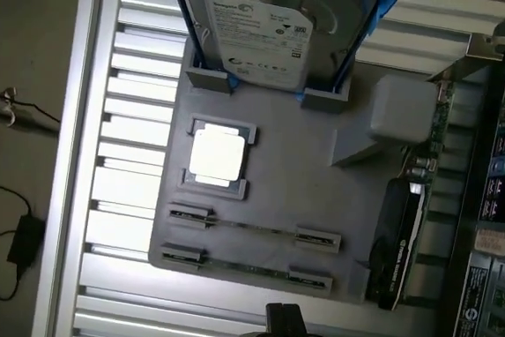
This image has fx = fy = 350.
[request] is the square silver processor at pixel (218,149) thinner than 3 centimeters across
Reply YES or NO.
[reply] NO
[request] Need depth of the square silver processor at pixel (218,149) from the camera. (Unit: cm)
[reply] 28.8
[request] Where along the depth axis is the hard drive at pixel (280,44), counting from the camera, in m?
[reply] 0.217
